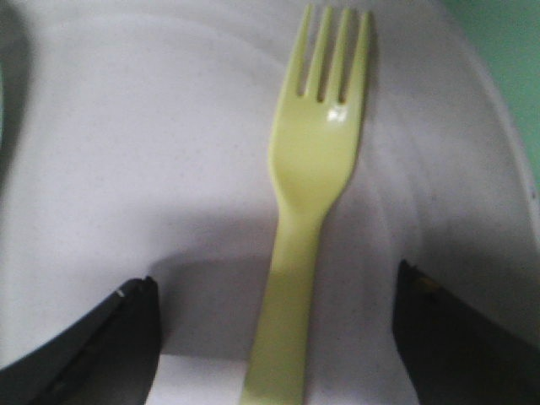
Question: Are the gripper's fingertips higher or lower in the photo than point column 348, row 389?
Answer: Higher.

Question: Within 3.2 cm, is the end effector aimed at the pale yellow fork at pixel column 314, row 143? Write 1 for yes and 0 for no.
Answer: 0

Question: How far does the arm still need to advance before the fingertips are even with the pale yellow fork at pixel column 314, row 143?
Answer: 18 mm.

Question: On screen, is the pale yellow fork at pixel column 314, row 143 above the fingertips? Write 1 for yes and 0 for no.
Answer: 1.

